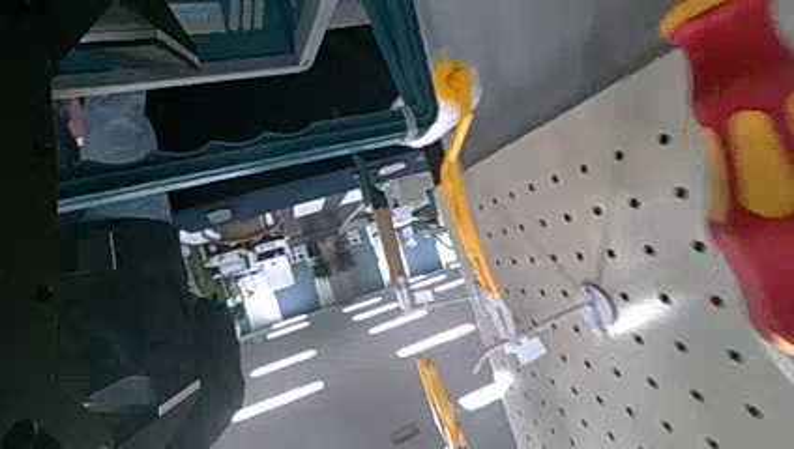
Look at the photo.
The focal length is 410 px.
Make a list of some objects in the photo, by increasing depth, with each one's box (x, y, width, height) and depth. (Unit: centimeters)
- red and yellow object: [661, 0, 133, 354], 10.1 cm
- white perforated pegboard: [466, 54, 328, 395], 24.6 cm
- metal pegboard hook: [474, 282, 142, 90], 28.0 cm

